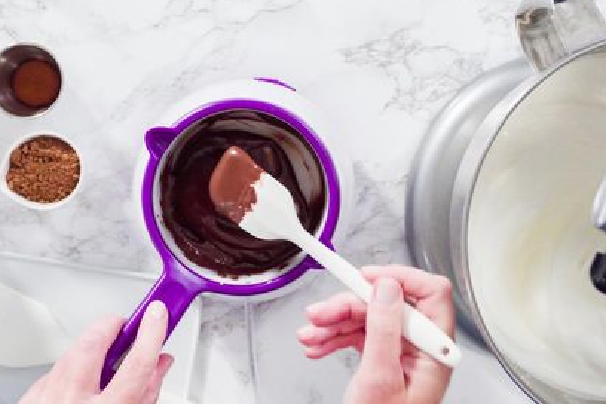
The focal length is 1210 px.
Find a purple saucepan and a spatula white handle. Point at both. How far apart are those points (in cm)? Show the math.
Purple saucepan: pixel (178, 265), depth: about 82.2 cm
Spatula white handle: pixel (364, 291), depth: about 80.6 cm
Offset across the image: about 12.7 cm
Depth offset = 82.2 - 80.6 = 1.6 cm
Straight-line distance = sqrt(offset across the image^2 + depth offset^2) = sqrt(12.7^2 + 1.6^2) = 12.8 cm
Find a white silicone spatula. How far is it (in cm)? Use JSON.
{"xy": [284, 223], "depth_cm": 81.6}
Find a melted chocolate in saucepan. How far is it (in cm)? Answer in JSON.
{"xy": [201, 210], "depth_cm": 88.4}
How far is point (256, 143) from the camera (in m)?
0.889
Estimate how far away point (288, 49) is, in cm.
95.4
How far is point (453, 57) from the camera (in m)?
0.953
